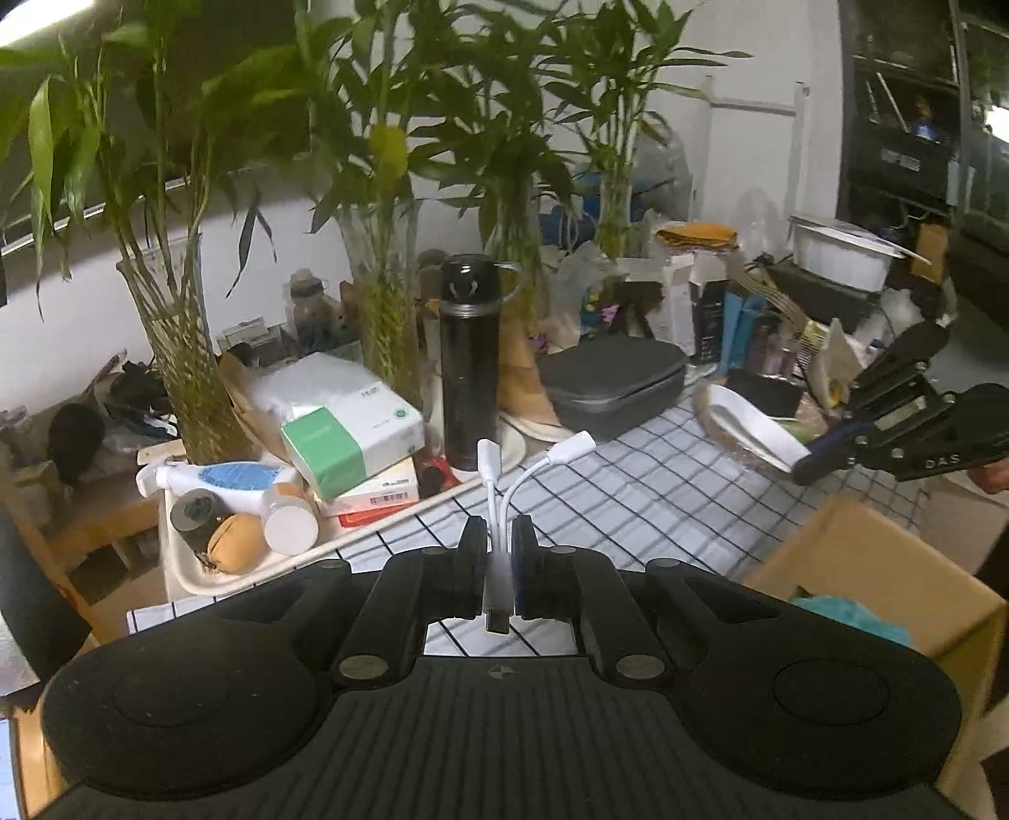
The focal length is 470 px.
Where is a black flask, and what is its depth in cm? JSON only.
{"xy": [470, 359], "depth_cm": 47.9}
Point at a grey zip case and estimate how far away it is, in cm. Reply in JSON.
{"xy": [615, 385], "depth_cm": 55.9}
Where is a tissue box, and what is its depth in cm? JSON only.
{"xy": [341, 435], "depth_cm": 45.2}
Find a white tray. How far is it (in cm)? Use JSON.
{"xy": [183, 568], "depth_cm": 37.7}
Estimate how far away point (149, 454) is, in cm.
51.1
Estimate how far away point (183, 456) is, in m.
0.517
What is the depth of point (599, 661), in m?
0.063
